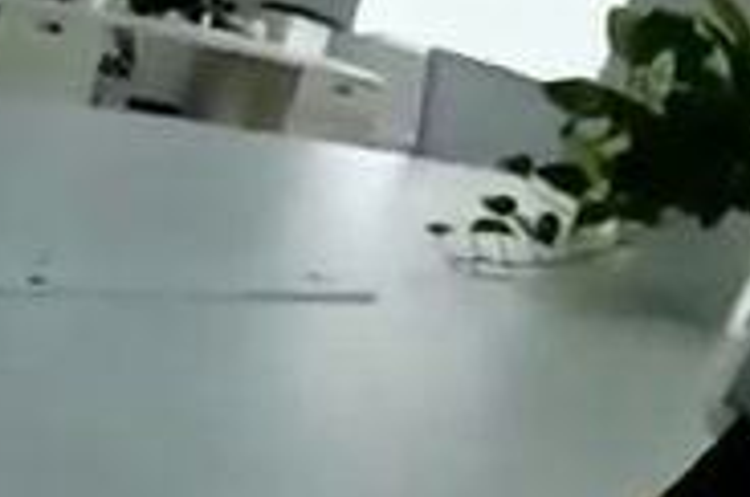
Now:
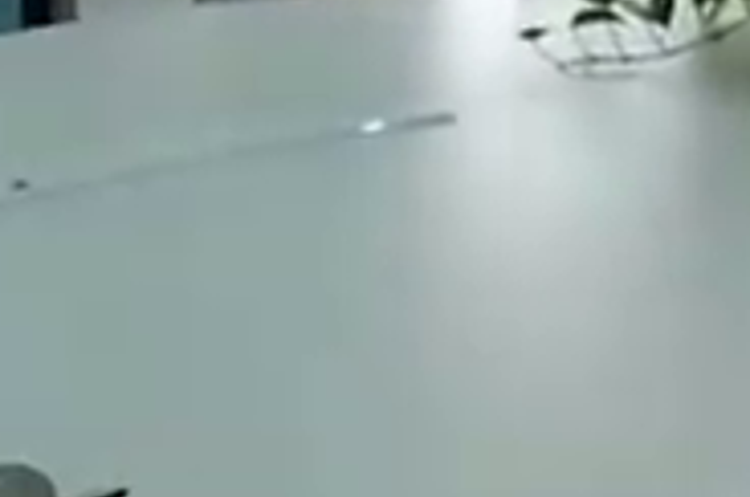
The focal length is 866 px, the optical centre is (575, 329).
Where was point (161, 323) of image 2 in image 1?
[186, 430]
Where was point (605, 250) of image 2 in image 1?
[494, 434]
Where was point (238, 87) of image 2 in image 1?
[193, 222]
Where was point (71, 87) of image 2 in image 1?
[46, 179]
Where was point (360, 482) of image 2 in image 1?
out of view
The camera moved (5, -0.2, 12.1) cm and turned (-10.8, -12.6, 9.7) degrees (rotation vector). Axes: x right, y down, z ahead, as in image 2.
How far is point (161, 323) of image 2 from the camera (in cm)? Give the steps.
Match in image 1: (186, 430)
Lens distortion: too large to triangulate
Depth by eye ~ 25.8 cm
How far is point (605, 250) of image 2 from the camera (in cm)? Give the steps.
Match in image 1: (494, 434)
Lens distortion: small
Corrected for the turn = (494, 434) rotated by (10.8, 12.6, -9.7) degrees = (690, 266)
Parallax in x = 690 - 605 = 85 px
Pixels from centre = 690 - 575 = 115 px
Depth = (focal length * move right - pixels from centre * move ahead) / parallax = (866 * 5 - 115 * 12.1) / 85 = (4330 - 1391.5) / 85 = 2938.5 / 85 = 34.6 cm
